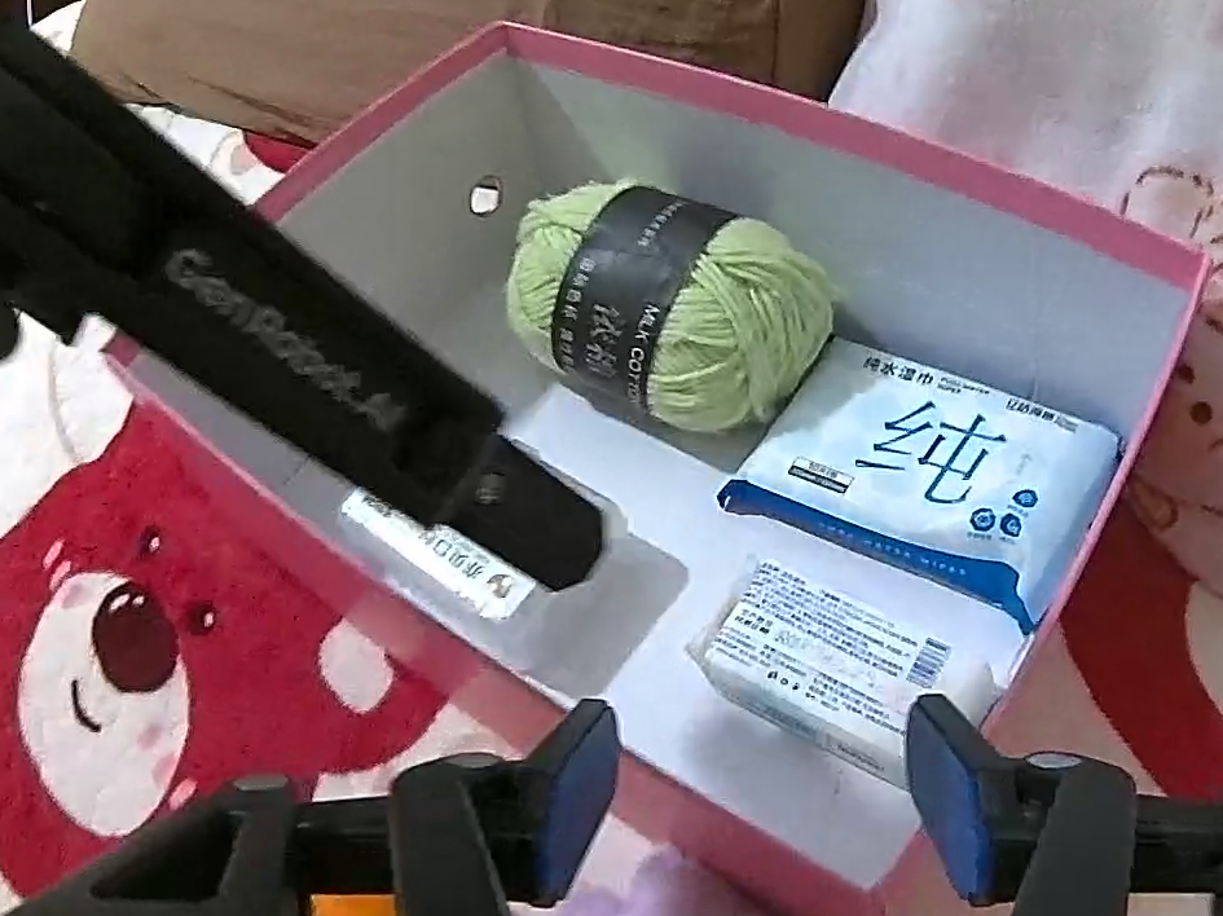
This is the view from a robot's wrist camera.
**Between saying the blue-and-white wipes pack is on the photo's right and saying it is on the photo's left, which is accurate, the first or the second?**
the first

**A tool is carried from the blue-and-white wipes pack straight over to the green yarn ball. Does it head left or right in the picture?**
left

